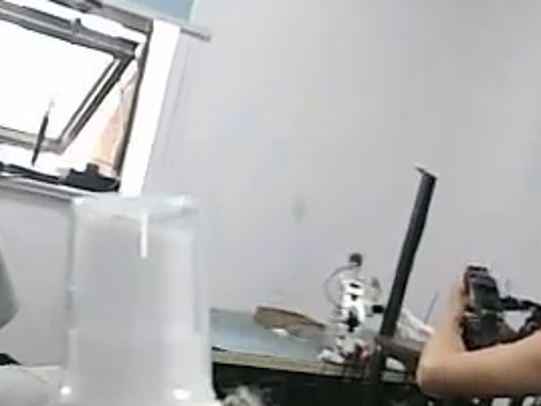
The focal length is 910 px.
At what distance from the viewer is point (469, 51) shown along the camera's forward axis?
3671 mm

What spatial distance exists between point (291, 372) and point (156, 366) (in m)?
2.256

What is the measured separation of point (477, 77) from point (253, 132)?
3.524 feet

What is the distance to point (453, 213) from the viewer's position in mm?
3722

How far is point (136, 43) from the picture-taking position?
2.895m

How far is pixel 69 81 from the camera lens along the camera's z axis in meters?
2.793

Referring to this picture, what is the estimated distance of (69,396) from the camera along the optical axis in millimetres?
113

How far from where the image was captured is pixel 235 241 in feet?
10.414

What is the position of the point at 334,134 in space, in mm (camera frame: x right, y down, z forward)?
(229, -249, 3384)

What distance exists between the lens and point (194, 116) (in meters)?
3.026

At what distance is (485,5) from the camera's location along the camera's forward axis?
3694 millimetres

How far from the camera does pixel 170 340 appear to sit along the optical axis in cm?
11.4

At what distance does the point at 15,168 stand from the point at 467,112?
190.4cm

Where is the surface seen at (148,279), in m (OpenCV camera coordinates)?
(-0.015, 0.010, 0.114)

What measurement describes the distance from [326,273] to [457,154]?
76.6cm

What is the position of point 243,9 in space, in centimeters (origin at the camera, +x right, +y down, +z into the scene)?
(-9.3, -64.5, 307.6)
